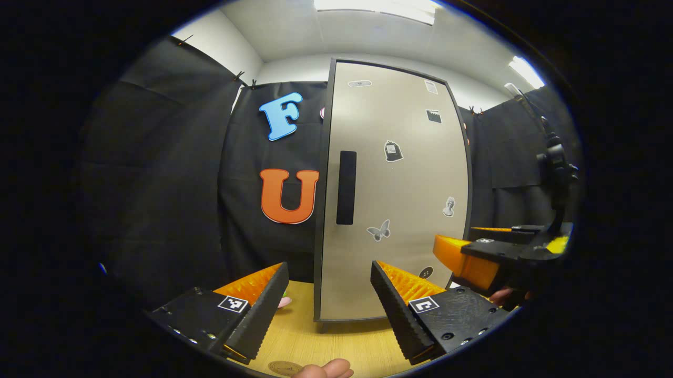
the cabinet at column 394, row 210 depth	29.0 centimeters
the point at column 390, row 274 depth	11.6 centimeters
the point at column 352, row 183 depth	26.4 centimeters
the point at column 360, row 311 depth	28.7 centimeters
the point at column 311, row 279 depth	68.9 centimeters
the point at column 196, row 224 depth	57.2 centimeters
